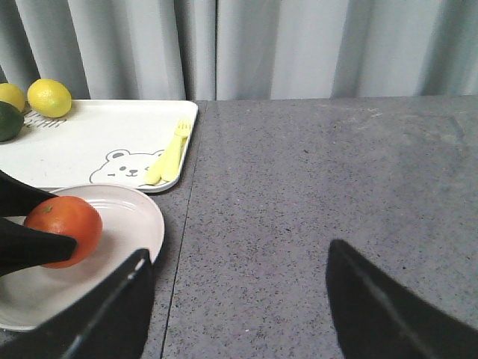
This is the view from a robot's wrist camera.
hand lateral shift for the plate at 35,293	Left 0.204 metres
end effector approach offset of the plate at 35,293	0.202 metres
